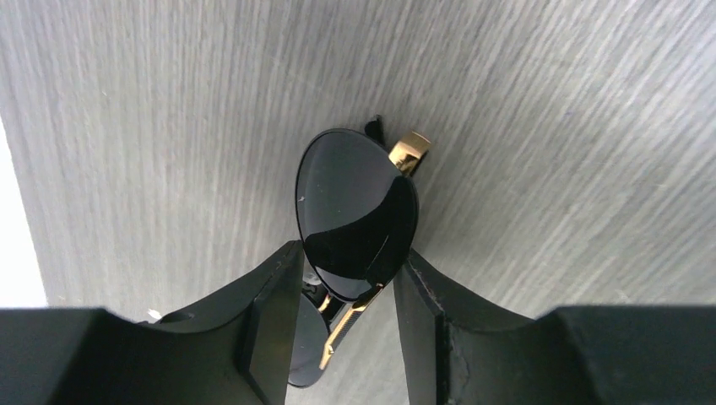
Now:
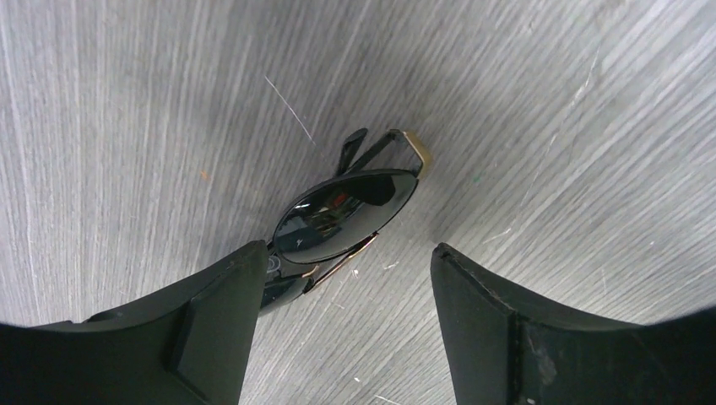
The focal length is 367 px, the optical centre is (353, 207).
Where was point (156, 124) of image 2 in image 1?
hidden
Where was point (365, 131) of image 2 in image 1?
moved
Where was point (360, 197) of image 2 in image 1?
moved
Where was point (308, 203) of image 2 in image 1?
moved
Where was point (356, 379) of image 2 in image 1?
out of view
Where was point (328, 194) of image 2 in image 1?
moved
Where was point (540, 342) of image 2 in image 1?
on the gripper
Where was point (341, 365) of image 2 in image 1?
out of view
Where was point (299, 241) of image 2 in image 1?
moved
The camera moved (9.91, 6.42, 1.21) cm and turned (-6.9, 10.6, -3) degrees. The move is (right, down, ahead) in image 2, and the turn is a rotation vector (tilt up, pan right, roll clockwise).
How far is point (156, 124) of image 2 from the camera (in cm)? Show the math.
In image 1: hidden, so can't triangulate
Depth by eye ≈ 15.1 cm
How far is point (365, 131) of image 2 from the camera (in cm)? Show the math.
In image 1: it moved, so can't triangulate
Depth by eye ≈ 13.4 cm
